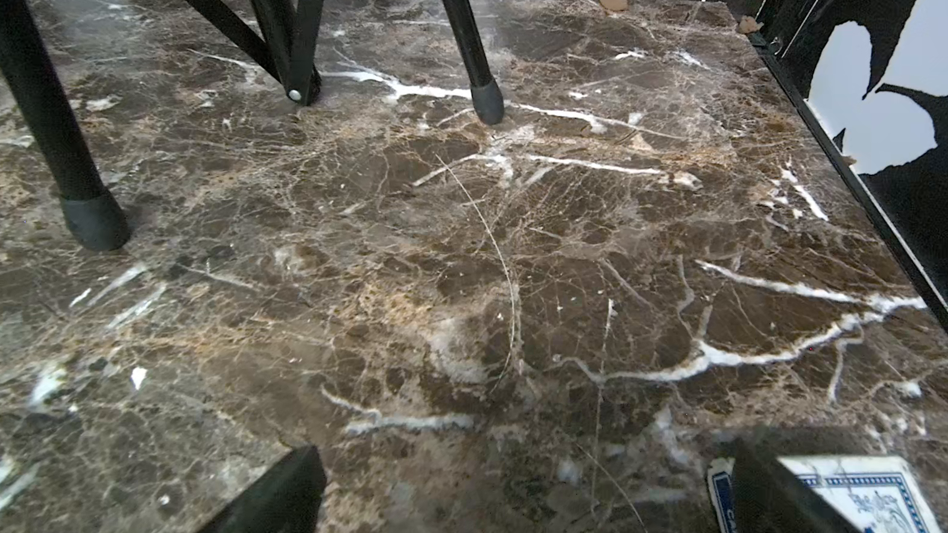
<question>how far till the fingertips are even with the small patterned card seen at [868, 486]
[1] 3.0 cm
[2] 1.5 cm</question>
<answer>1</answer>
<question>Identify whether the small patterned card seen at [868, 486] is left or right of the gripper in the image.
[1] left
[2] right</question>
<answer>2</answer>
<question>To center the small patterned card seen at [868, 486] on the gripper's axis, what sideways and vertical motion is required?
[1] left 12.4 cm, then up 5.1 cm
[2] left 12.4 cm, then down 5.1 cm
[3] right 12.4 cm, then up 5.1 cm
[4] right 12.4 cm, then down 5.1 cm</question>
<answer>4</answer>
